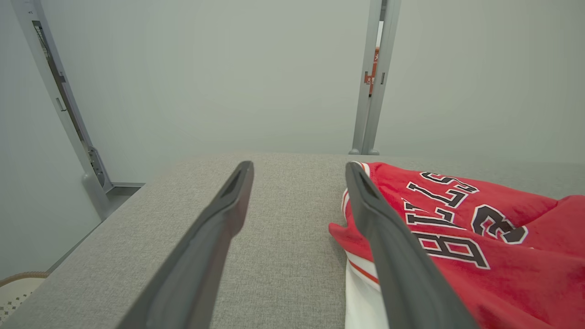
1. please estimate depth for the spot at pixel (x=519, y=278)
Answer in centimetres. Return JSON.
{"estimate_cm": 18.4}
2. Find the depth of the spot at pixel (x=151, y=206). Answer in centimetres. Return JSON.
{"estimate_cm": 33.5}
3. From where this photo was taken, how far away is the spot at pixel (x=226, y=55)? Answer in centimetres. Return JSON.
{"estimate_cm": 67.0}
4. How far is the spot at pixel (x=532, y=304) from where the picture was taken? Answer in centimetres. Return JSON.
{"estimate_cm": 17.0}
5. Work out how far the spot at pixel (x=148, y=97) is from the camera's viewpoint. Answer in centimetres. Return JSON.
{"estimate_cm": 73.3}
